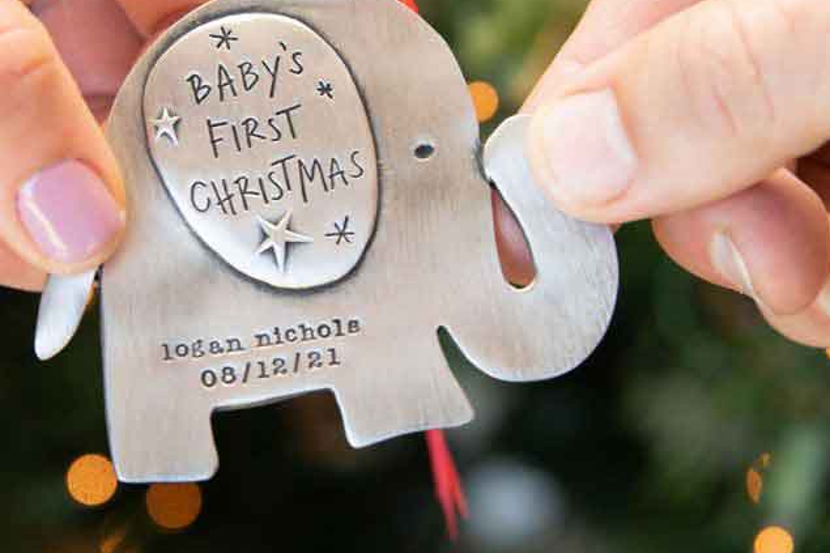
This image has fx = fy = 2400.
<question>More than 6.8cm wide: is that true of the oval plaque on elephant? Reply YES or NO.</question>
<answer>NO</answer>
<question>Depth to the elephant shaped ornament near [318, 228], please. Use cm. Leave out the unit.</question>
<answer>32.7</answer>
<question>Depth estimate for the oval plaque on elephant, please. Use cm. Leave out the unit.</question>
<answer>32.7</answer>
